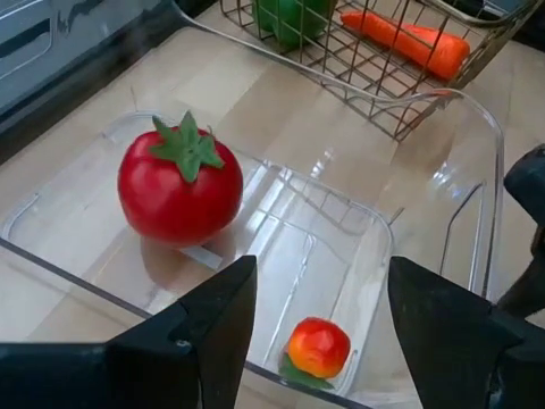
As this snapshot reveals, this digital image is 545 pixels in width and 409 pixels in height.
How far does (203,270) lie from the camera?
0.231m

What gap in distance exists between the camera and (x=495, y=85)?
0.394 metres

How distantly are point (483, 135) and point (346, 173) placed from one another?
0.156 meters

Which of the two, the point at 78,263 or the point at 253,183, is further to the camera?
the point at 253,183

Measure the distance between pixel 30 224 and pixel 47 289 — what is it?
0.154 feet

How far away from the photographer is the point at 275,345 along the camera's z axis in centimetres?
21.0

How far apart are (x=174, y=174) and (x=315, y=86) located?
209 millimetres

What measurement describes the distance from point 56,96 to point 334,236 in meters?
0.234

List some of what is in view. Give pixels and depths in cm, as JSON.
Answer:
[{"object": "red tomato", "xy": [179, 181], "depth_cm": 18.7}, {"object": "small red-orange fruit", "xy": [316, 348], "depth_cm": 18.3}]

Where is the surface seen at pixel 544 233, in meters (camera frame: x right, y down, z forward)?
(0.129, 0.014, 0.166)

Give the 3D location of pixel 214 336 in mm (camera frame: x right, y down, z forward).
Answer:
(-10, 23, 64)

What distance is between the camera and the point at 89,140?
0.277 metres

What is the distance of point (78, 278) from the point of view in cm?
21.8

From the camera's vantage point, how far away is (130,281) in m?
0.222

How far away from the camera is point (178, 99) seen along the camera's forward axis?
314 mm

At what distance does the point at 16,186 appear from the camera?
9.75 inches

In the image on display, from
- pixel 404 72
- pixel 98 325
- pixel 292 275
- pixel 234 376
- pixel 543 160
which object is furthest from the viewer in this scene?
pixel 404 72

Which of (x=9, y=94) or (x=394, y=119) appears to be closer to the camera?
(x=9, y=94)
